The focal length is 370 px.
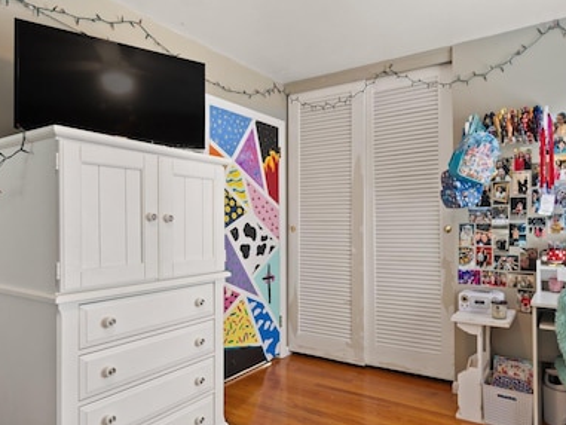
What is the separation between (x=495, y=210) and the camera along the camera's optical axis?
94.6 inches

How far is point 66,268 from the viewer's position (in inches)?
61.1

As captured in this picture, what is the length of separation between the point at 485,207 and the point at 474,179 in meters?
0.41

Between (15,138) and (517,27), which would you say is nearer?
(15,138)

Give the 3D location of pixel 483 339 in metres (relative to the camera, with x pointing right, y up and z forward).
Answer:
(1.29, -0.82, 2.21)

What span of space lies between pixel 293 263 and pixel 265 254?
1.09ft

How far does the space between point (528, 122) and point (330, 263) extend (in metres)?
1.88

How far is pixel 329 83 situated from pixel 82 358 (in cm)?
270

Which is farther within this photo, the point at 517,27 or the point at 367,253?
the point at 367,253

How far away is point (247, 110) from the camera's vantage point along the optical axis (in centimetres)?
317

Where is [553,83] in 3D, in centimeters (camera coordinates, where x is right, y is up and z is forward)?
(177, 84, 220)

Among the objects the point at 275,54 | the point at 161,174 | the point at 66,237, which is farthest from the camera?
the point at 275,54

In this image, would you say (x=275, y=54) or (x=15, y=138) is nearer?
(x=15, y=138)

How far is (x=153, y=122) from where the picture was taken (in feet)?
7.09

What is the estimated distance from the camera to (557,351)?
2085 mm

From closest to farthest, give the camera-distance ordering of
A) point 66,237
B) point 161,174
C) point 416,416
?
point 66,237 < point 161,174 < point 416,416

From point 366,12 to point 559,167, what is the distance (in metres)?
1.57

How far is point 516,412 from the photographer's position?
1953 mm

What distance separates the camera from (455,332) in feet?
8.47

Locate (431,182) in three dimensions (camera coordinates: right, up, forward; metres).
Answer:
(1.16, 0.24, 2.75)

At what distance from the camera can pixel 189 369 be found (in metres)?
1.94

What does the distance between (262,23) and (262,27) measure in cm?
6

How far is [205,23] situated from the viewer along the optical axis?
2.61m
